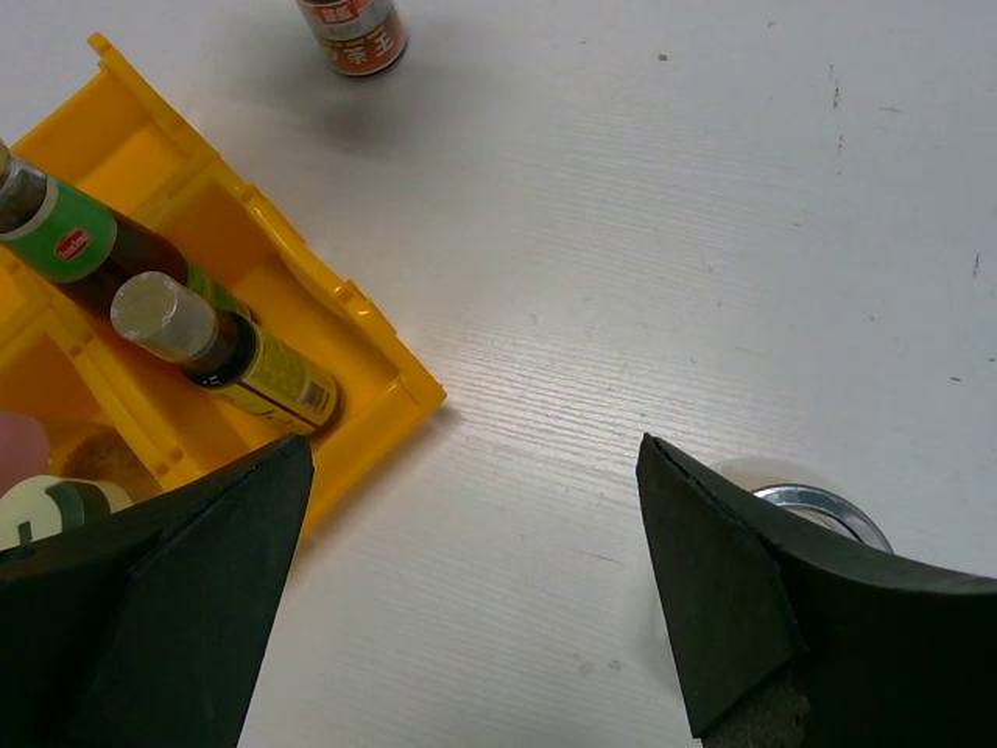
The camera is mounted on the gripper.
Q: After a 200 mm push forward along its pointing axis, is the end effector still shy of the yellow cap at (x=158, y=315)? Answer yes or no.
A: No
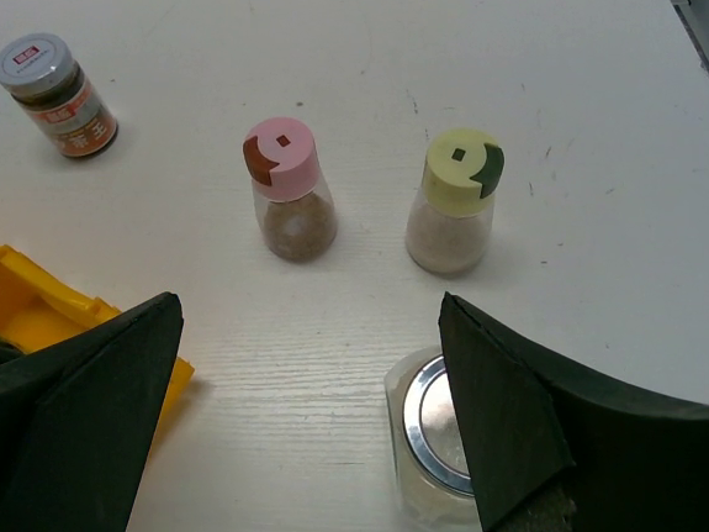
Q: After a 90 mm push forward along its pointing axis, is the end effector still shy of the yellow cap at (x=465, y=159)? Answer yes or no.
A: Yes
